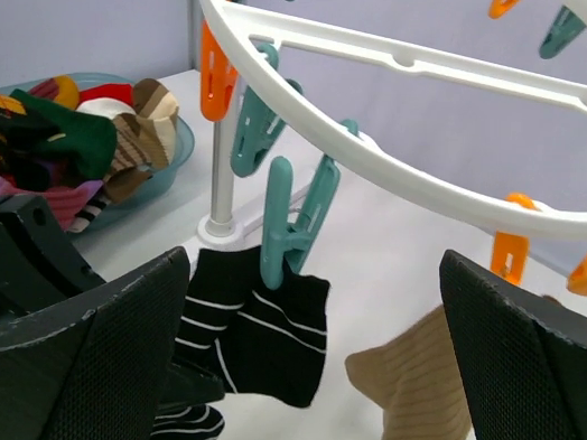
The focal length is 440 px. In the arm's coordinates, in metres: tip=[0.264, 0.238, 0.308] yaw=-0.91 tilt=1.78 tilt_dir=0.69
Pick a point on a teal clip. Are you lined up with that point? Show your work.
Teal clip: pixel (288, 242)
Where the gripper would land if lowered straight down: (290, 375)
Gap right in the picture ≈ -0.009 m
Gap up in the picture ≈ 0.026 m
Picture right, in the arm's axes = (cos(yaw), sin(yaw)) = (cos(-0.91), sin(-0.91)) = (0.614, -0.790)
Picture up, in the arm's axes = (-sin(yaw), cos(yaw)) = (0.790, 0.614)
Move = gap right * picture right + gap up * picture up = -0.009 * (0.614, -0.790) + 0.026 * (0.790, 0.614) = (0.015, 0.023) m
New position = tip + move = (0.264, 0.238) + (0.015, 0.023) = (0.279, 0.261) m
Distance to move = sqrt(0.015^2 + 0.023^2) = 0.027 m
Lined up (within 0.02 m)? 0.027 >= 0.02, so no
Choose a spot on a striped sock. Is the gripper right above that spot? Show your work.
Striped sock: pixel (186, 432)
Where the gripper would land if lowered straight down: (290, 375)
Gap right in the picture ≈ -0.049 m
Gap up in the picture ≈ 0.002 m
Picture right, in the arm's axes = (cos(yaw), sin(yaw)) = (cos(-0.91), sin(-0.91)) = (0.614, -0.790)
Picture up, in the arm's axes = (-sin(yaw), cos(yaw)) = (0.790, 0.614)
Move = gap right * picture right + gap up * picture up = -0.049 * (0.614, -0.790) + 0.002 * (0.790, 0.614) = (-0.029, 0.040) m
New position = tip + move = (0.264, 0.238) + (-0.029, 0.040) = (0.235, 0.278) m
Distance to move = sqrt((-0.029)^2 + 0.040^2) = 0.049 m
Lined up (within 0.02 m)? 0.049 >= 0.02, so no
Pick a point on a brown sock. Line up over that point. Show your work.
Brown sock: pixel (410, 375)
Where the gripper would land if lowered straight down: (290, 375)
Gap right in the picture ≈ 0.072 m
Gap up in the picture ≈ 0.032 m
Picture right, in the arm's axes = (cos(yaw), sin(yaw)) = (cos(-0.91), sin(-0.91)) = (0.614, -0.790)
Picture up, in the arm's axes = (-sin(yaw), cos(yaw)) = (0.790, 0.614)
Move = gap right * picture right + gap up * picture up = 0.072 * (0.614, -0.790) + 0.032 * (0.790, 0.614) = (0.069, -0.037) m
New position = tip + move = (0.264, 0.238) + (0.069, -0.037) = (0.333, 0.201) m
Distance to move = sqrt(0.069^2 + (-0.037)^2) = 0.078 m
Already lined up (within 0.02 m)? 0.078 >= 0.02, so no
